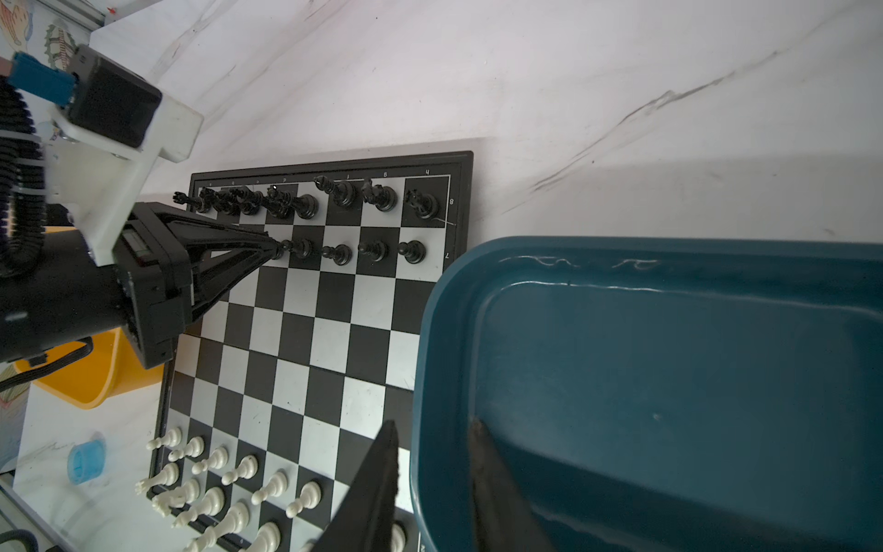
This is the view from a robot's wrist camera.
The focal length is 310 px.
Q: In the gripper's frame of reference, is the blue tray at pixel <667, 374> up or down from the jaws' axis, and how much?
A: down 4.3 cm
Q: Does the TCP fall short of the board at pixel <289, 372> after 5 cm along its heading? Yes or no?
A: yes
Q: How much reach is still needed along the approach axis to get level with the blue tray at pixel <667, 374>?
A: 6.5 cm
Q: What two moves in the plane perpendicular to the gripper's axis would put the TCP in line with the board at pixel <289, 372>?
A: left 11.4 cm; down 10.5 cm
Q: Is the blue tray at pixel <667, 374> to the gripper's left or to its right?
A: right
